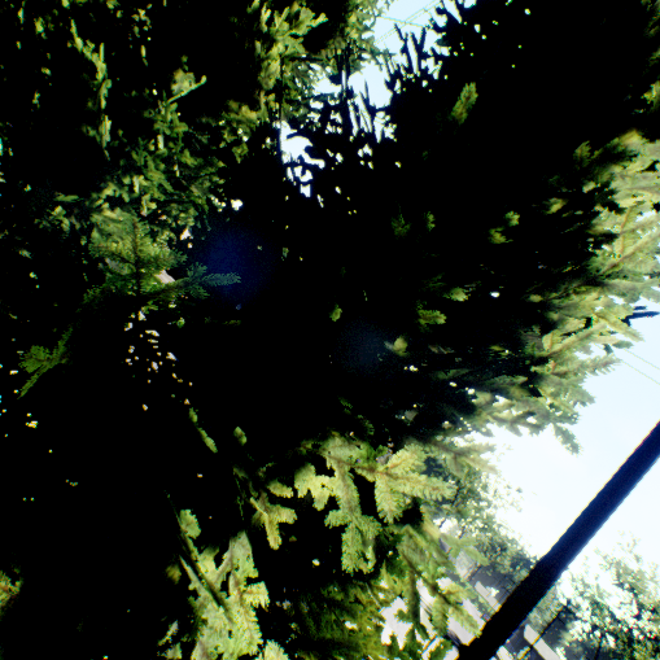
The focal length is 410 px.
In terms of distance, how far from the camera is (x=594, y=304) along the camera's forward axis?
3.17m

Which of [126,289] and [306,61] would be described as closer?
[126,289]

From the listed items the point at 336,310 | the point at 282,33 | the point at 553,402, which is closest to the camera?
the point at 336,310

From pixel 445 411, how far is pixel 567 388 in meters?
0.90

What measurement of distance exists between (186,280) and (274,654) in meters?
1.60

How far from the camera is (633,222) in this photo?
3.66 m

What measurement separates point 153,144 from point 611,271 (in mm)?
6778

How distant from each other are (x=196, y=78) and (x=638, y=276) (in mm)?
7061

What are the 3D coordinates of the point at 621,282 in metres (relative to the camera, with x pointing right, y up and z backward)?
(2.05, 0.35, -3.03)

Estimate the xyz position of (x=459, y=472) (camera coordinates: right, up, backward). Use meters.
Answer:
(1.05, -1.16, -3.53)

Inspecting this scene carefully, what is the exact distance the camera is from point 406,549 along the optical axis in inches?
146

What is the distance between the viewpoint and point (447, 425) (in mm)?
3755

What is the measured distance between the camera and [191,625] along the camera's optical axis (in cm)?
210

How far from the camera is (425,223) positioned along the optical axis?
7.58ft

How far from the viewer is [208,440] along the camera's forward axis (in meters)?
2.19

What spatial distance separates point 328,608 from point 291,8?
8.25 m

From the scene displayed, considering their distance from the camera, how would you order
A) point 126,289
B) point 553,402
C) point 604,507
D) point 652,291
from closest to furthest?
point 126,289 → point 652,291 → point 553,402 → point 604,507

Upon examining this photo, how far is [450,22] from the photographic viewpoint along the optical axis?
13.8ft

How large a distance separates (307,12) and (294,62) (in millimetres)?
970

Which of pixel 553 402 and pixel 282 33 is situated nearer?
pixel 553 402

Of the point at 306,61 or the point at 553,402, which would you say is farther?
the point at 306,61

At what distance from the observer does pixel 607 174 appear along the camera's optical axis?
2946mm

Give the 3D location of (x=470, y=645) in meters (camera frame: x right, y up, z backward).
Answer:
(1.43, -3.25, -4.55)
